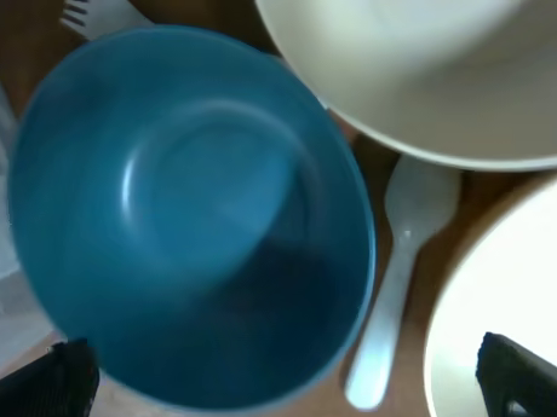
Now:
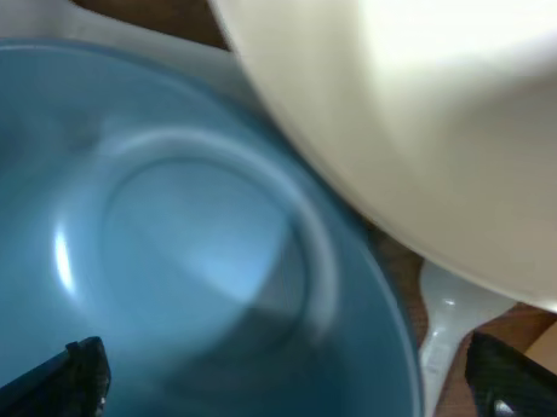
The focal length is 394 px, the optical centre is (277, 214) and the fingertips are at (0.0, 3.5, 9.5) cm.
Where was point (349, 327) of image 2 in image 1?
[336, 251]
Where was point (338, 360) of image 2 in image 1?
[327, 280]
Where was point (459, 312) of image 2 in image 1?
[419, 220]
